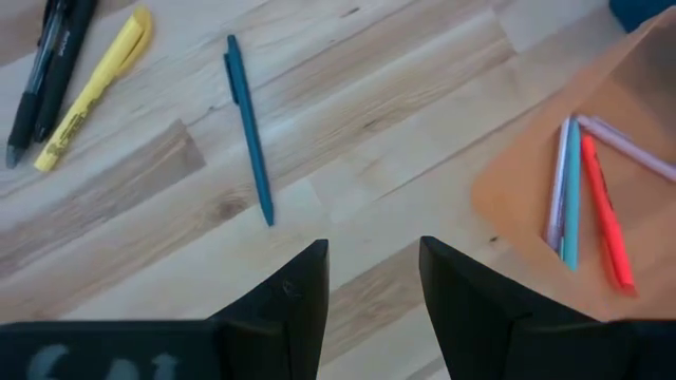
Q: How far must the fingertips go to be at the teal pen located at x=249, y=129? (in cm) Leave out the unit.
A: 18.1
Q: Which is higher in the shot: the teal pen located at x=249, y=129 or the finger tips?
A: the teal pen located at x=249, y=129
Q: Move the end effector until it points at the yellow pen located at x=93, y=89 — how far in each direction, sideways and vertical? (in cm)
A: left by 18.8 / up by 4.3
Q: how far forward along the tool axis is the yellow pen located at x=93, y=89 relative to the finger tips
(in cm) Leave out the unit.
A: 15.6
